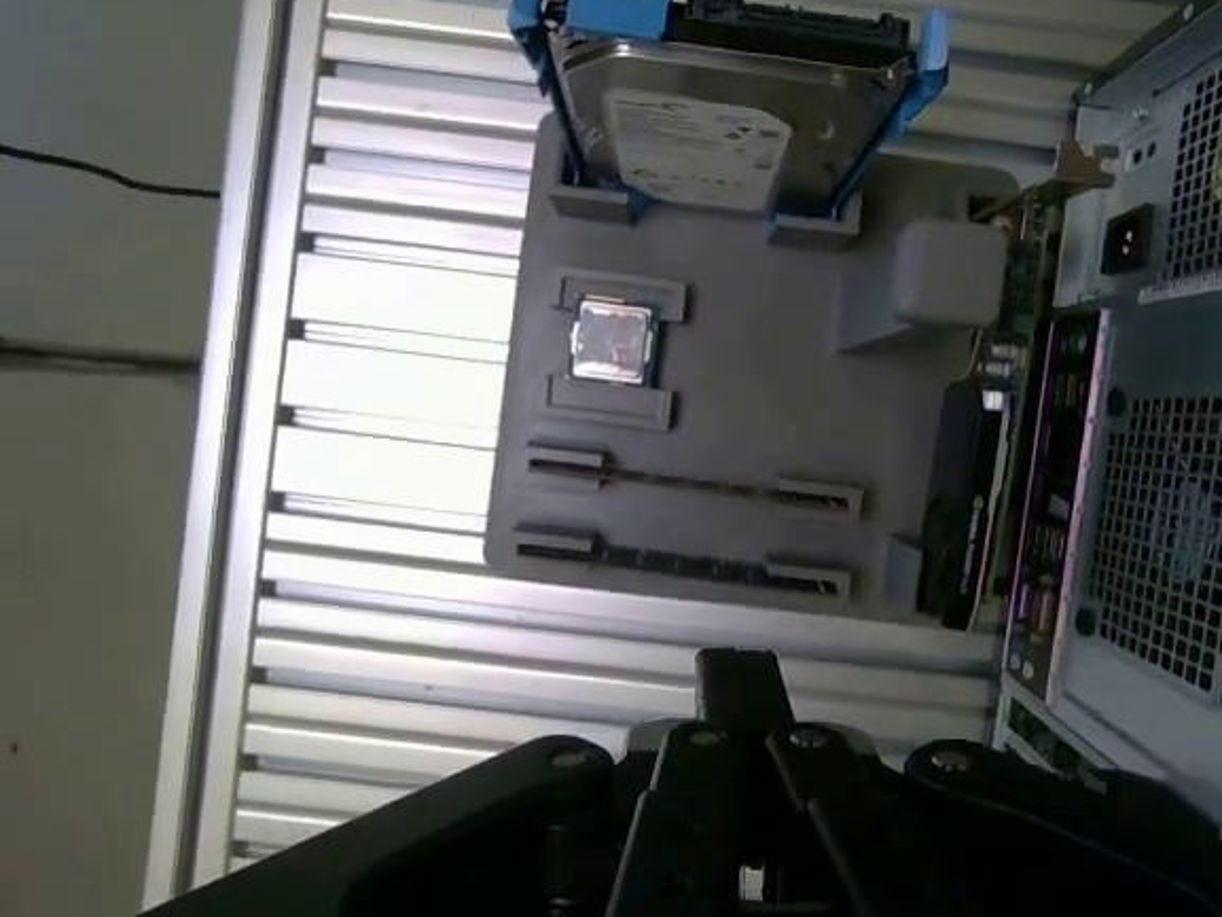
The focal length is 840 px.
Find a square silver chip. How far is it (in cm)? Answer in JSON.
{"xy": [615, 333], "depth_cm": 35.6}
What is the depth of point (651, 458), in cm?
36.7
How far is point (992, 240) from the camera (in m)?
0.232
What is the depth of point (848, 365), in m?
0.369
